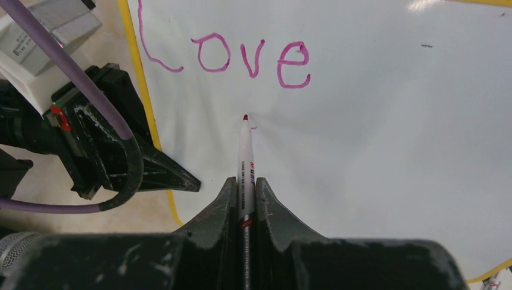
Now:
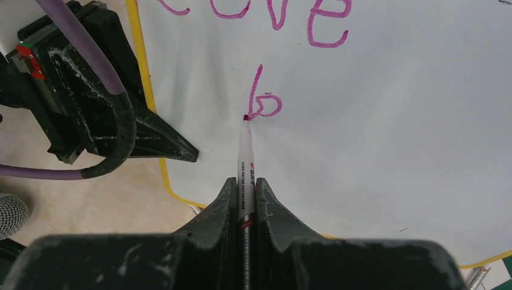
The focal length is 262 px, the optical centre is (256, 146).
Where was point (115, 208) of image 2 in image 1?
hidden
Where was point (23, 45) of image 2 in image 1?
[55, 105]
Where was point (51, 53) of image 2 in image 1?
[76, 109]
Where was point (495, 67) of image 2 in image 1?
[436, 94]
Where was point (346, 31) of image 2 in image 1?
[309, 75]
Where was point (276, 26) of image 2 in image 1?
[252, 75]
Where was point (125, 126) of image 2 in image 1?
[134, 164]
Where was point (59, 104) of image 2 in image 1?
[81, 149]
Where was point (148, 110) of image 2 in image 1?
[155, 149]
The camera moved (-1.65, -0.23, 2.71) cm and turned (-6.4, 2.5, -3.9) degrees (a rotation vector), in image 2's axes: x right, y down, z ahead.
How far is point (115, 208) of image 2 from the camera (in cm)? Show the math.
Same point in image 1: hidden, so can't triangulate
Depth ≈ 31.3 cm
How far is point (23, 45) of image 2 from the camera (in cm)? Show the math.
Same point in image 1: (55, 105)
Lens distortion: small
Corrected for the turn = (55, 105) rotated by (6.4, -2.5, 3.9) degrees = (35, 57)
Shift in x = 35 - 23 = 12 px
Pixels from centre = 35 - 256 = -221 px
Depth = (focal length × move right - pixels from centre × move ahead) / shift = (262 × (-1.65) - (-221) × 2.71) / 12 = (-432.3 - (-598.91)) / 12 = 166.61 / 12 = 13.9 cm
